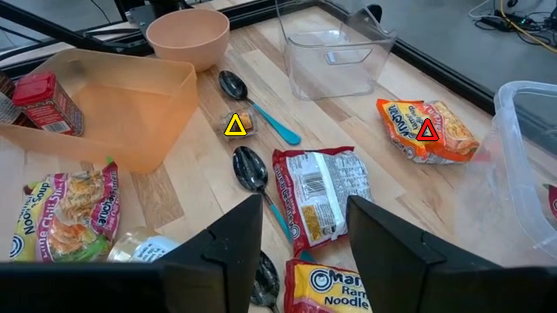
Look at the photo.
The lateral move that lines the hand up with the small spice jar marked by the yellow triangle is 7.3 cm to the left.
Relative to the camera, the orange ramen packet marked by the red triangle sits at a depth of 37.8 cm.
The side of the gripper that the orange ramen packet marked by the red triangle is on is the right.
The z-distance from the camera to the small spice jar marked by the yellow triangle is 41.3 cm.
